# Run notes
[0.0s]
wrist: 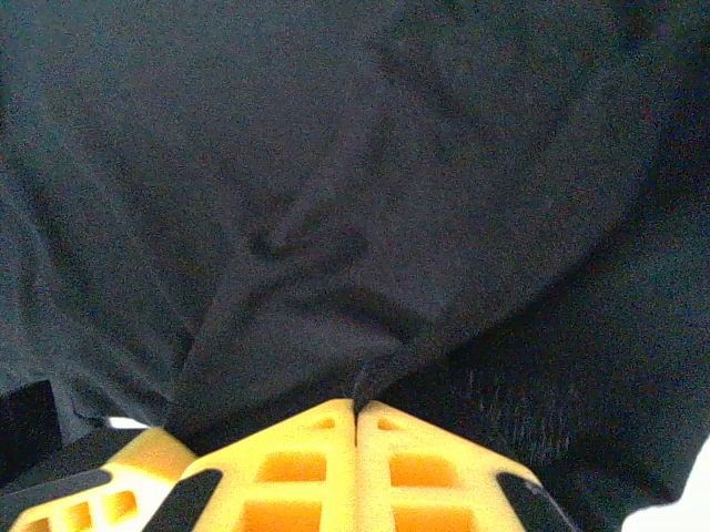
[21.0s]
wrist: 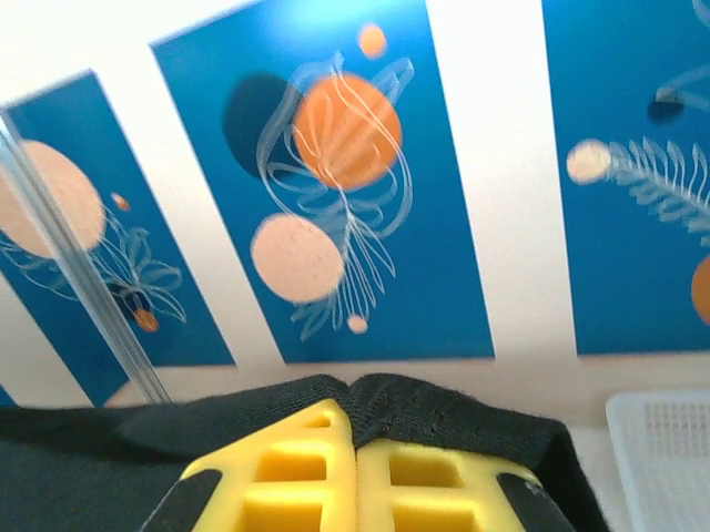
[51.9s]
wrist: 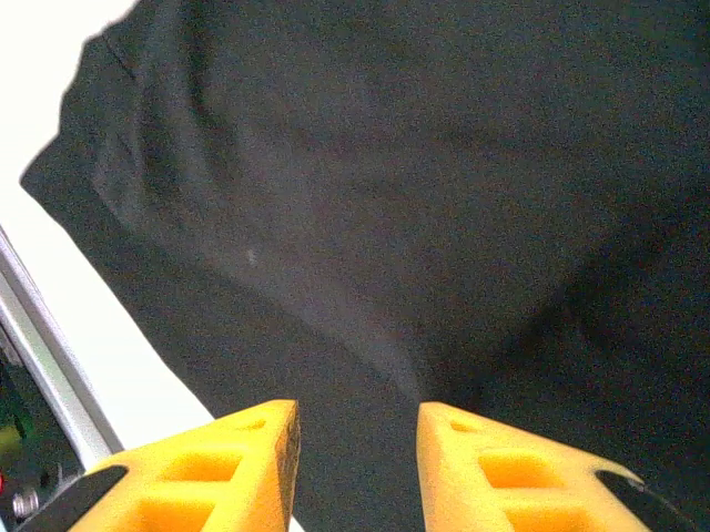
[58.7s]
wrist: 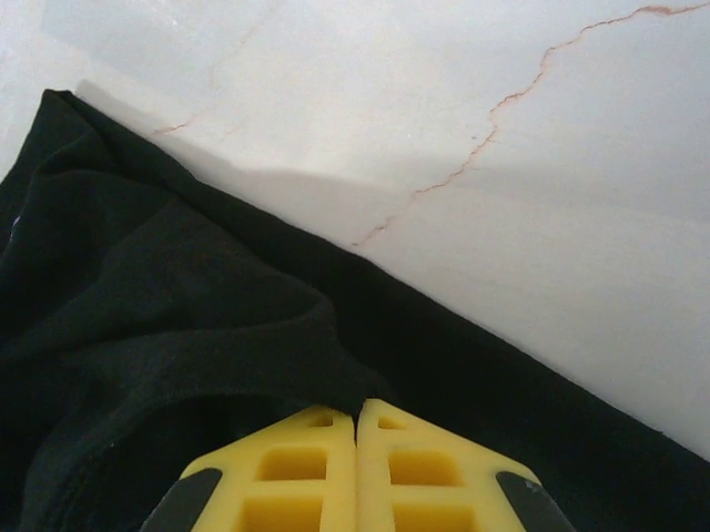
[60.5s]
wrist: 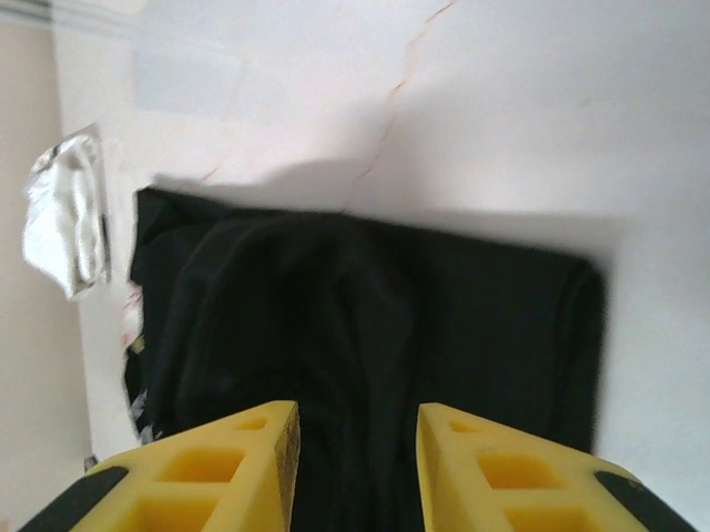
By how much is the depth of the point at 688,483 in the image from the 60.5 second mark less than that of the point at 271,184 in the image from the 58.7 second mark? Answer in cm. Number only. 6.5
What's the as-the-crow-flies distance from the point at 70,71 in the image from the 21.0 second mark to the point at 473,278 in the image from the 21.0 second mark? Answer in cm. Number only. 74.2
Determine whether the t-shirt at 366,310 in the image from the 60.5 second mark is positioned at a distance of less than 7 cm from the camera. No.
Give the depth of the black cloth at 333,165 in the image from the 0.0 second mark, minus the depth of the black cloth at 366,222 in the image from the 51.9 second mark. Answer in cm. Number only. 2.9
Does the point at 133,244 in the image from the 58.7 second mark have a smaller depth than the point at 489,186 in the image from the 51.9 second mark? No.
